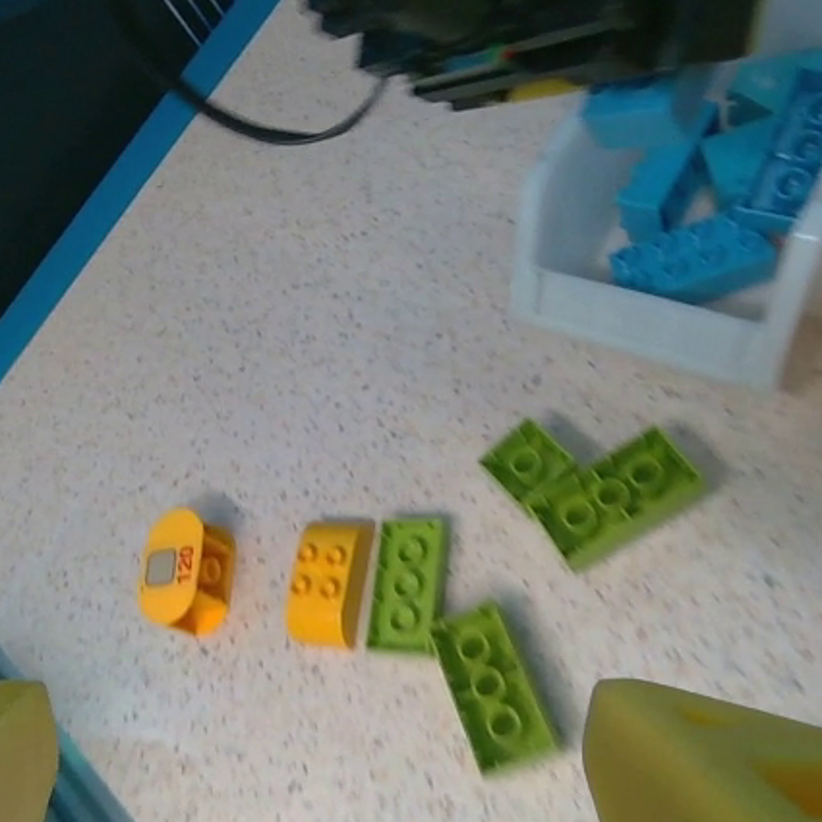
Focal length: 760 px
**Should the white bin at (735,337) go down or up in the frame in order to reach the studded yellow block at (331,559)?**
Down.

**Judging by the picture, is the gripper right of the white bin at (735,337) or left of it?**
Left.

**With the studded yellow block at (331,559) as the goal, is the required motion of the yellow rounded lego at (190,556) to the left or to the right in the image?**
Right.

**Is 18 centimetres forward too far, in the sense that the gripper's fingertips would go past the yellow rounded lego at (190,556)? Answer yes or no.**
No.

